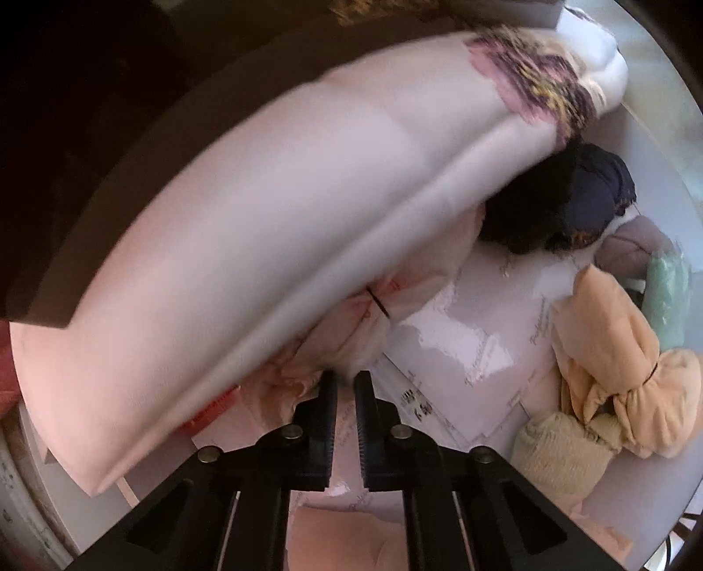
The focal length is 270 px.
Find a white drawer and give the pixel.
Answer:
[615, 510]

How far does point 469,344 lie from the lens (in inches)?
5.57

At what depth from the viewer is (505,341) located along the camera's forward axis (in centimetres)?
14.0

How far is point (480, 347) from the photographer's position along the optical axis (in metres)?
0.141

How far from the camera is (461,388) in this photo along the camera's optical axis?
140 mm

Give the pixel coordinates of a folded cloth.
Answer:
(273,246)

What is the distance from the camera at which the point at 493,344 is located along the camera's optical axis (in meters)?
0.140

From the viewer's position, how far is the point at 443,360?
14.2 cm

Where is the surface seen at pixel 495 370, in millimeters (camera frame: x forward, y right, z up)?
(139, 88, -40)

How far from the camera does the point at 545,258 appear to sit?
5.52 inches

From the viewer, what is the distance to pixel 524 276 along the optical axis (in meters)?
0.141

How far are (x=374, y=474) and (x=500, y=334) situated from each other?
11.6 centimetres

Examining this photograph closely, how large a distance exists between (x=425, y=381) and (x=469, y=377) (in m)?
0.027

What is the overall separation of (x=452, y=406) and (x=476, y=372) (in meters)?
0.024

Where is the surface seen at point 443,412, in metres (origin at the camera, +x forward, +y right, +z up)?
(0.139, 0.055, -0.063)
